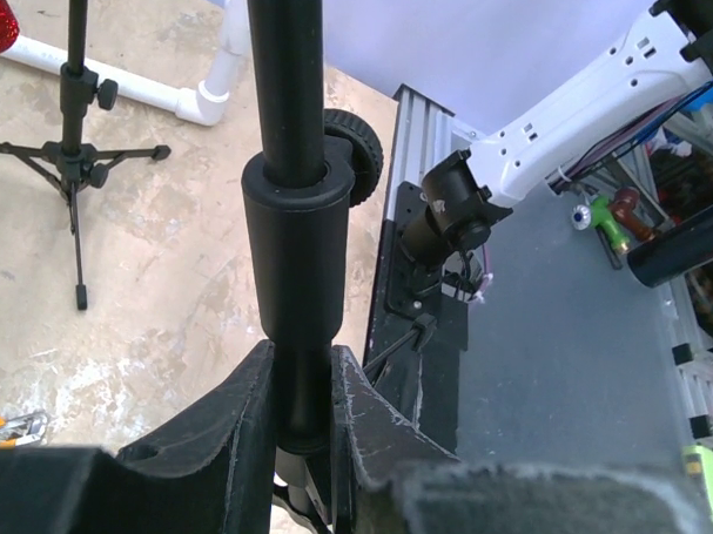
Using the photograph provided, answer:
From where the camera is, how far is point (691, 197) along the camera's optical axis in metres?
1.594

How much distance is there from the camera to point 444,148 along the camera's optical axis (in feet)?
2.521

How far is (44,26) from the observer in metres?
0.532

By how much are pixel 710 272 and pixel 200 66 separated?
1248 millimetres

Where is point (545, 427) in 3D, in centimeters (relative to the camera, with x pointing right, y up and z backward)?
(21.9, -18.7, -59.3)

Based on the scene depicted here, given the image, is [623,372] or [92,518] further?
[623,372]

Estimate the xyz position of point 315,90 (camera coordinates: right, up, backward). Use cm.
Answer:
(-0.6, 2.6, -7.6)

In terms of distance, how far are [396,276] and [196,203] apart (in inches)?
9.33

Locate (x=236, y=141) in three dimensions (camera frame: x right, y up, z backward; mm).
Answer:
(-141, 147, -586)

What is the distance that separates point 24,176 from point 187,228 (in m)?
0.151

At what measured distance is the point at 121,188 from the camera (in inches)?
19.16

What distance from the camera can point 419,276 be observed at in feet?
1.968

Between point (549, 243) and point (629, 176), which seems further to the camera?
point (629, 176)

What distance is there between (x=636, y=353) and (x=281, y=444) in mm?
756

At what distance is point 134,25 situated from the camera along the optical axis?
1.956ft

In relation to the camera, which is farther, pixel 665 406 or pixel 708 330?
pixel 708 330

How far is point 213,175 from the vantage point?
548 mm

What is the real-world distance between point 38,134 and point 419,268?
0.423 m

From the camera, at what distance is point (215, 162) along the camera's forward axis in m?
0.557

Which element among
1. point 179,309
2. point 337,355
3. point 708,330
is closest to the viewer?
point 337,355

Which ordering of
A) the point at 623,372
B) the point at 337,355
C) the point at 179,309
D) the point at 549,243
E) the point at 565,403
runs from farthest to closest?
the point at 549,243 → the point at 623,372 → the point at 565,403 → the point at 179,309 → the point at 337,355

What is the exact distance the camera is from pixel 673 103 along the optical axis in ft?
2.349

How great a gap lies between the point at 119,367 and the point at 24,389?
6.9 centimetres
